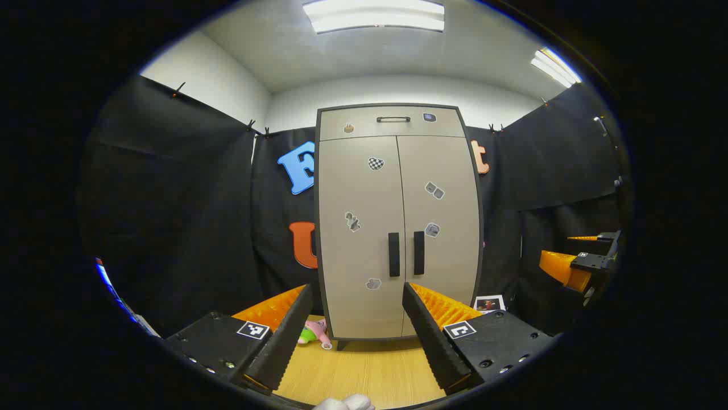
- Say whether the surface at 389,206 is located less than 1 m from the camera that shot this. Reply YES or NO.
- YES
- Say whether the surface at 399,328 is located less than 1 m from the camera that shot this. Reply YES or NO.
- YES
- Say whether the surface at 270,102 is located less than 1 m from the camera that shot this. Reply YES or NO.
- NO
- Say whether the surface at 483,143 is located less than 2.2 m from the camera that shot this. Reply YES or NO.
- YES
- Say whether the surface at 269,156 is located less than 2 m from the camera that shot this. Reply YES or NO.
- YES
